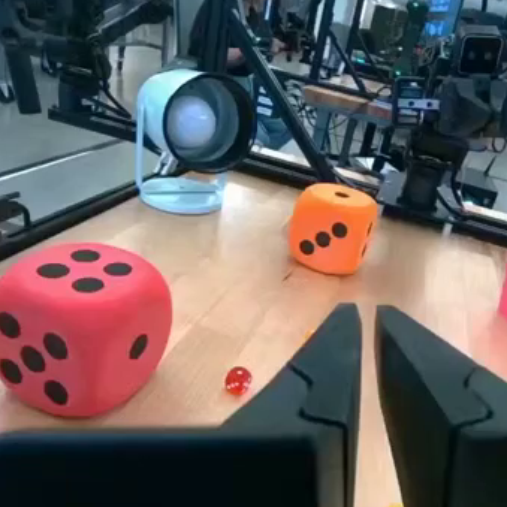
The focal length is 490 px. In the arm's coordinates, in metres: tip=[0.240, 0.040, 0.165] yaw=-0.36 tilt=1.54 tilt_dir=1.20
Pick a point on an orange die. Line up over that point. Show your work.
Orange die: pixel (334, 214)
Spot straight below the gripper: below the image
Offset right in the image ≈ 0.021 m
Offset up in the image ≈ 0.387 m
Image right, in the arm's axes = (cos(yaw), sin(yaw)) = (cos(-0.36), sin(-0.36)) = (0.936, -0.352)
Image up, in the arm's axes = (-sin(yaw), cos(yaw)) = (0.352, 0.936)
Move = offset right × image right + offset up × image up = 0.021 × (0.936, -0.352) + 0.387 × (0.352, 0.936) = (0.156, 0.355) m
Goal = tip + move = (0.240, 0.040) + (0.156, 0.355) = (0.396, 0.395) m
Length of the move = √(0.156² + 0.355²) = 0.388 m
Lined up before the move (within 0.02 m)? 0.388 ≥ 0.02, so no
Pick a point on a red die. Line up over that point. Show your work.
Red die: pixel (78, 313)
Spot straight below the gripper: below the image
Offset right in the image ≈ -0.126 m
Offset up in the image ≈ 0.135 m
Image right, in the arm's axes = (cos(yaw), sin(yaw)) = (cos(-0.36), sin(-0.36)) = (0.936, -0.352)
Image up, in the arm's axes = (-sin(yaw), cos(yaw)) = (0.352, 0.936)
Move = offset right × image right + offset up × image up = -0.126 × (0.936, -0.352) + 0.135 × (0.352, 0.936) = (-0.070, 0.171) m
Goal = tip + move = (0.240, 0.040) + (-0.070, 0.171) = (0.170, 0.211) m
Length of the move = √((-0.070)² + 0.171²) = 0.185 m
Lined up before the move (within 0.02 m)? 0.185 ≥ 0.02, so no
